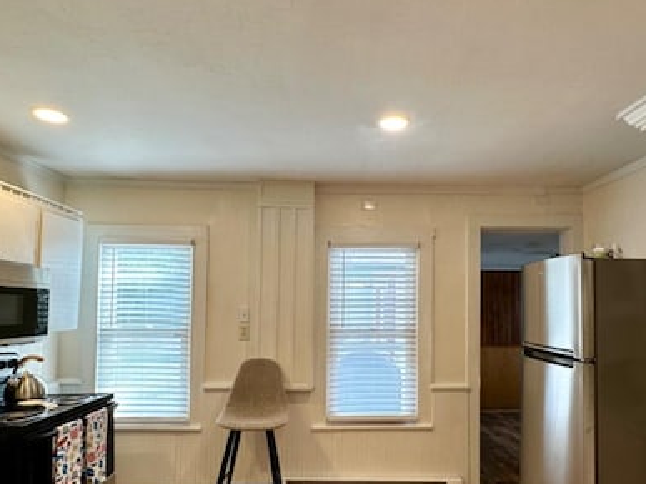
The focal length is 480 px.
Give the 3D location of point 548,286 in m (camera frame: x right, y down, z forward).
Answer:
(1.22, 0.25, 2.49)

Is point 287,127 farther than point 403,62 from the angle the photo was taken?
Yes

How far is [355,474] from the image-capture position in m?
3.39

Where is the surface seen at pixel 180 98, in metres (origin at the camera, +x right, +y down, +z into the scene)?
(-0.64, -0.63, 2.26)

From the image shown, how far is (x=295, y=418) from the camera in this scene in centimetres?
344

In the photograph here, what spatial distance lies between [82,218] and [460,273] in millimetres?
2741

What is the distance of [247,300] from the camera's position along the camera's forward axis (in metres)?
3.55

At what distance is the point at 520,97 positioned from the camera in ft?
7.01

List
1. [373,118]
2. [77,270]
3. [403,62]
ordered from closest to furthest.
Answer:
[403,62] → [373,118] → [77,270]

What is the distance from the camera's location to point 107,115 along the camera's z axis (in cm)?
248

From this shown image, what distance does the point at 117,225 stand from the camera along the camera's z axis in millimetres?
3630

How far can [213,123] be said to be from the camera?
255 cm

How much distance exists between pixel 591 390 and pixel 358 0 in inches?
75.4

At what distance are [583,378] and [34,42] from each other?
2643 mm

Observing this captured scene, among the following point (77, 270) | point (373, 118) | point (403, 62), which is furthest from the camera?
point (77, 270)

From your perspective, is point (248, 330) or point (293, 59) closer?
point (293, 59)

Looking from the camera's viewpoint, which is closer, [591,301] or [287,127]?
[591,301]

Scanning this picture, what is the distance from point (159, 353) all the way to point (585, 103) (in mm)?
3114

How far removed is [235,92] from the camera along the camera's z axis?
7.13 ft

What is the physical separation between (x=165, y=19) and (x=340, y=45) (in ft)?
1.92

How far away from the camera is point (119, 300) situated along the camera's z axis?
3.57 meters

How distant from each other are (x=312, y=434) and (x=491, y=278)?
4.91m

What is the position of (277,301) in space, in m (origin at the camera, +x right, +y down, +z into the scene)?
(-0.33, 0.46, 3.52)
